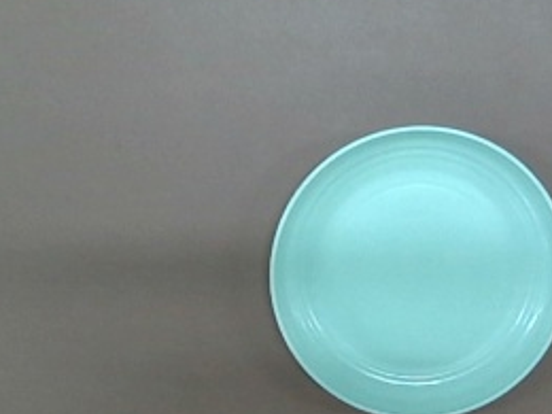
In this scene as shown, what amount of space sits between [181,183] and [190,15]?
4.30 inches

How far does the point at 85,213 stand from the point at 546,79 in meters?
0.321

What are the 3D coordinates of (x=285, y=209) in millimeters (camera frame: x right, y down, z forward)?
(7, 2, 558)

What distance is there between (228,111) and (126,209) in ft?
0.312

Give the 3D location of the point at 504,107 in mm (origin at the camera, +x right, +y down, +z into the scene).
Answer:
(152, -67, 540)

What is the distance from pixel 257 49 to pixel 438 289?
0.656 ft

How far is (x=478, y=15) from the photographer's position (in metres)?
0.534

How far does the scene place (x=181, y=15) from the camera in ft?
1.798

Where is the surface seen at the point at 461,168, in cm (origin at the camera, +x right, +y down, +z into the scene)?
(12.3, -2.5, 53.7)

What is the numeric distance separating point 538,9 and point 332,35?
0.445 ft

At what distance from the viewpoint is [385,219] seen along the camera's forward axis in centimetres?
54.8

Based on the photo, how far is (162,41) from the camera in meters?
0.551

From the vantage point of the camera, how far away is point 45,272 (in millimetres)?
576

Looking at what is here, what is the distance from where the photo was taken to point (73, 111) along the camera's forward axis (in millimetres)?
561

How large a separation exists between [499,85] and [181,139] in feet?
0.702

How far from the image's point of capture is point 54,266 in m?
0.575

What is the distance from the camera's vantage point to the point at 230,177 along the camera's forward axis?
1.833 ft

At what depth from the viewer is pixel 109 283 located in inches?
22.60
